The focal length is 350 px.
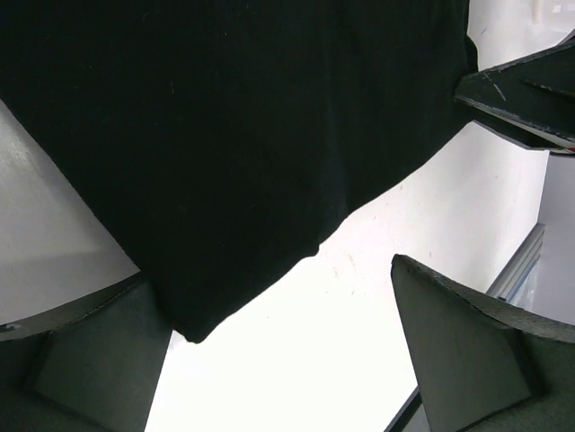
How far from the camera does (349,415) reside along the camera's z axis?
30.1 centimetres

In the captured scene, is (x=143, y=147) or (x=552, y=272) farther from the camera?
(x=552, y=272)

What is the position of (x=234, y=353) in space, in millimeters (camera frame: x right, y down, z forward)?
(-30, 70, 187)

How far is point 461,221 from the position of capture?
365 mm

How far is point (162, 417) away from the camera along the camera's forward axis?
0.165 m

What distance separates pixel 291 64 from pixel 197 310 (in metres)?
0.106

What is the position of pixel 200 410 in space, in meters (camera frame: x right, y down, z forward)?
(-0.046, 0.098, 0.181)

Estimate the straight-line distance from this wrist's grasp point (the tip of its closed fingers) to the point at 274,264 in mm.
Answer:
12

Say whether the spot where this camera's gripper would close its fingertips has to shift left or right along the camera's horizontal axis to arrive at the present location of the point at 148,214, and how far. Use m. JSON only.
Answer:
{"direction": "left", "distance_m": 0.047}

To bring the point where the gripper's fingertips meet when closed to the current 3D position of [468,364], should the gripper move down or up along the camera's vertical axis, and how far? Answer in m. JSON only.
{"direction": "down", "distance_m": 0.018}

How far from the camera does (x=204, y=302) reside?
138mm

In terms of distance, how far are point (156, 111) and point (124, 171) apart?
0.022m

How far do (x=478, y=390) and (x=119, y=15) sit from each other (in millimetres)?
136

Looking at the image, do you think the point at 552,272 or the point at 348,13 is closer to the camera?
the point at 348,13

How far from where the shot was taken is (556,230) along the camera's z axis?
0.647 metres

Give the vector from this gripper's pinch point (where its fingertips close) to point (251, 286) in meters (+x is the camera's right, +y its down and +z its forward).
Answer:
(-0.015, 0.011, 0.003)

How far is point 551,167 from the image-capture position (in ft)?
1.936

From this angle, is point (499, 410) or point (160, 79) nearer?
point (499, 410)

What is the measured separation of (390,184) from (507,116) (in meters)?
0.085

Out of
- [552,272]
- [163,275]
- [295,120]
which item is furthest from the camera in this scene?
[552,272]

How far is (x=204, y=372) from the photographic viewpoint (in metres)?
0.176

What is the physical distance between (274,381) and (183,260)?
0.406ft

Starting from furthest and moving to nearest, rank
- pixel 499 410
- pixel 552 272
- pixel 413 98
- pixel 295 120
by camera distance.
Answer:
1. pixel 552 272
2. pixel 413 98
3. pixel 295 120
4. pixel 499 410

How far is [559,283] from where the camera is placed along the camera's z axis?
2.283 ft

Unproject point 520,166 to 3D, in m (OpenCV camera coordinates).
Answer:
(0.306, -0.072, 0.463)

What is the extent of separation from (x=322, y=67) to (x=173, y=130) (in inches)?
2.98

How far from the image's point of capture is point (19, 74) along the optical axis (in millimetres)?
92
